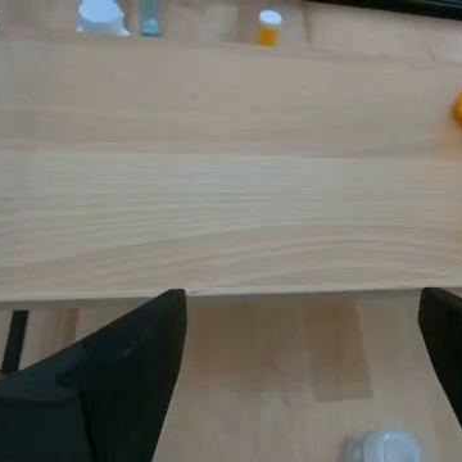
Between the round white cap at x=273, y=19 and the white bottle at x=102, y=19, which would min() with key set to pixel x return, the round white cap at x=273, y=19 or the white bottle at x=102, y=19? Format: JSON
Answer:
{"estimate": "the white bottle"}
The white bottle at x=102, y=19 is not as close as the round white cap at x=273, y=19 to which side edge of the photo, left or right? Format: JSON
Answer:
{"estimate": "right"}
